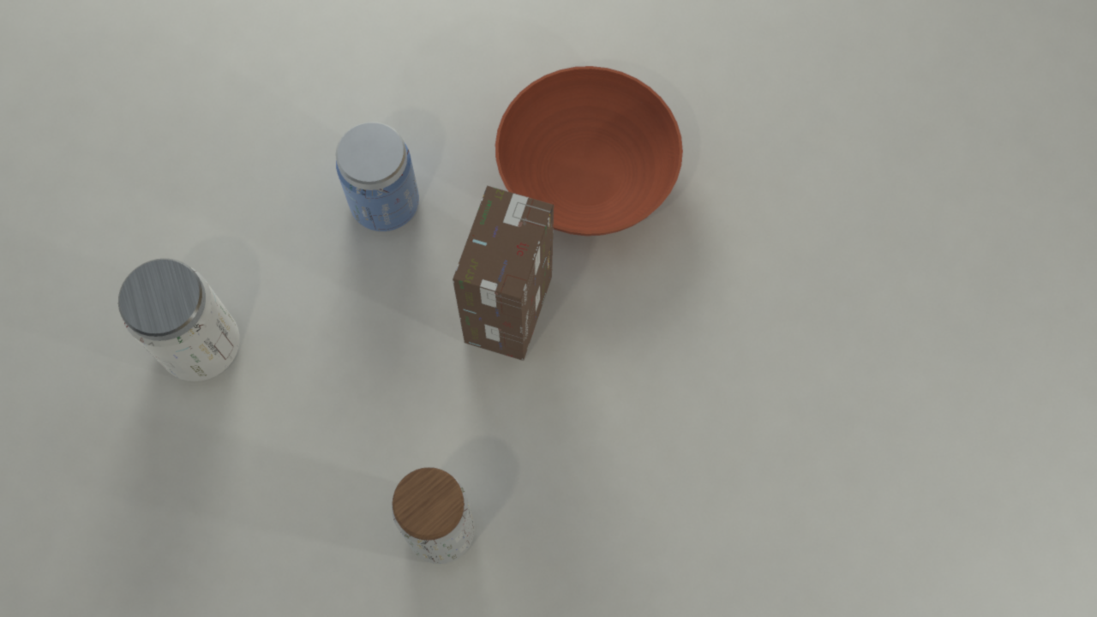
camera depth of the jar seen at x=433, y=515 (centimeters): 92.1
the spot at x=1001, y=356-the box seen at x=505, y=272 closer to camera: box seen at x=505, y=272
camera range to the bowl seen at x=590, y=148 (centimeters): 117.3
depth at the spot at x=566, y=196 (centimeters): 115.5
Euclidean the spot at x=896, y=555–the jar seen at x=433, y=515 (centimeters): 41.7
